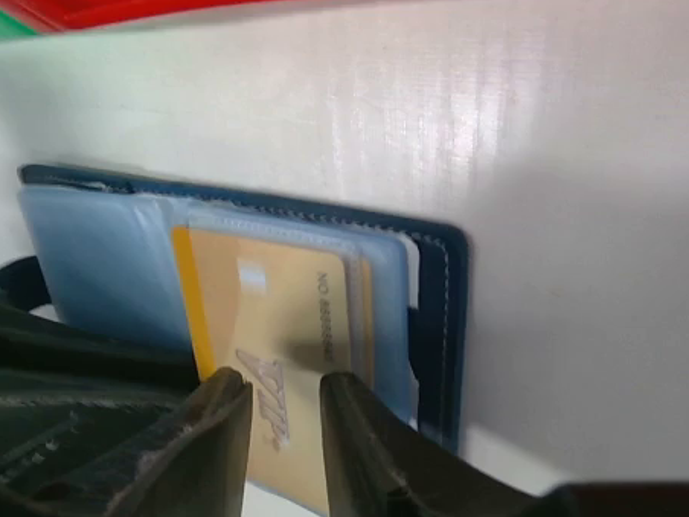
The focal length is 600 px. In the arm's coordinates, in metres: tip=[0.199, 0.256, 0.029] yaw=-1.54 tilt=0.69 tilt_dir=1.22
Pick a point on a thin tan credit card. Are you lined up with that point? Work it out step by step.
Thin tan credit card: pixel (265, 301)
Spot straight below the gripper: (314, 357)
Offset right in the picture ≈ -0.016 m
Offset up in the picture ≈ 0.011 m
Picture right, in the arm's axes = (cos(yaw), sin(yaw)) = (cos(-1.54), sin(-1.54)) = (0.031, -1.000)
Picture up, in the arm's axes = (-sin(yaw), cos(yaw)) = (1.000, 0.031)
Move = offset right × picture right + offset up × picture up = -0.016 × (0.031, -1.000) + 0.011 × (1.000, 0.031) = (0.011, 0.016) m
New position = tip + move = (0.199, 0.256) + (0.011, 0.016) = (0.210, 0.272) m
Distance to move = √(0.011² + 0.016²) = 0.019 m
Lined up (within 0.02 m)? 0.019 < 0.02, so yes
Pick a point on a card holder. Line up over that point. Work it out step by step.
Card holder: pixel (439, 317)
Spot straight below the gripper: (314, 357)
Offset right in the picture ≈ 0.029 m
Offset up in the picture ≈ 0.023 m
Picture right, in the arm's axes = (cos(yaw), sin(yaw)) = (cos(-1.54), sin(-1.54)) = (0.031, -1.000)
Picture up, in the arm's axes = (-sin(yaw), cos(yaw)) = (1.000, 0.031)
Move = offset right × picture right + offset up × picture up = 0.029 × (0.031, -1.000) + 0.023 × (1.000, 0.031) = (0.024, -0.028) m
New position = tip + move = (0.199, 0.256) + (0.024, -0.028) = (0.223, 0.228) m
Distance to move = √(0.024² + (-0.028)²) = 0.037 m
Lined up already (within 0.02 m)? 0.037 ≥ 0.02, so no
